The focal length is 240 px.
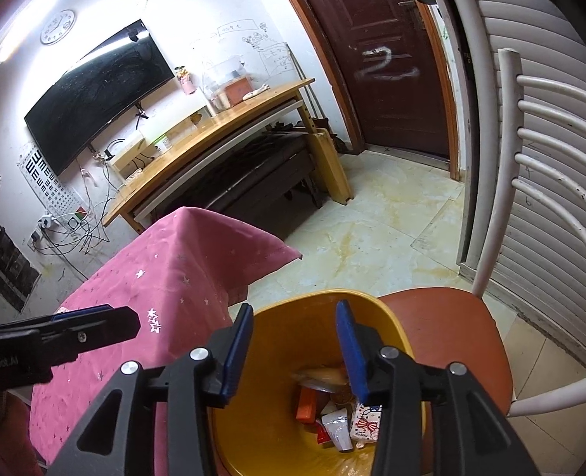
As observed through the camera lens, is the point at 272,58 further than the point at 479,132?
Yes

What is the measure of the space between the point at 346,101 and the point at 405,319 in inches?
63.09

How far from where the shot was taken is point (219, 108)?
133.8cm

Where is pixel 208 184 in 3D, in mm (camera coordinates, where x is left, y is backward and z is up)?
(434, -1151, 278)

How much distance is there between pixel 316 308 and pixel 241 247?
0.163 metres

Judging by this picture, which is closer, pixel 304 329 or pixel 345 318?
pixel 345 318

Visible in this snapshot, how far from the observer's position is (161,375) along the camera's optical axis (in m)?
0.065

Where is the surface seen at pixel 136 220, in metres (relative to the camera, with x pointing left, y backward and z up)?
(0.631, -0.811, 0.077)

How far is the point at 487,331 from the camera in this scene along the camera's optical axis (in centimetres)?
29.5

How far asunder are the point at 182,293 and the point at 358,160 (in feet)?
5.631

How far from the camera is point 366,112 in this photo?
1491 mm

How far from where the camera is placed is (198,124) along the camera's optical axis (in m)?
1.356

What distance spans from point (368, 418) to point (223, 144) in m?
0.997

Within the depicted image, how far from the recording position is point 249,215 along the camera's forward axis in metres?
1.130

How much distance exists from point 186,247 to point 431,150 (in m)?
1.555

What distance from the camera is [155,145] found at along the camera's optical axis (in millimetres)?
1144

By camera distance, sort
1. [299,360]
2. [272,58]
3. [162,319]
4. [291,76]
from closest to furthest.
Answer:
[162,319], [299,360], [272,58], [291,76]

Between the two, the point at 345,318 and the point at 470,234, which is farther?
the point at 470,234

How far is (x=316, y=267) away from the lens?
3.754 ft

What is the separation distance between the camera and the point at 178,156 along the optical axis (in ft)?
2.683

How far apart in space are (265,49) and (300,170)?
3.568ft

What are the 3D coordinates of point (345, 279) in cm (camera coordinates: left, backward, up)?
(-23.2, -103.1, -18.2)

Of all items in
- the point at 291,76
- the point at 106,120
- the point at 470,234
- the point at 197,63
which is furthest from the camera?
the point at 291,76
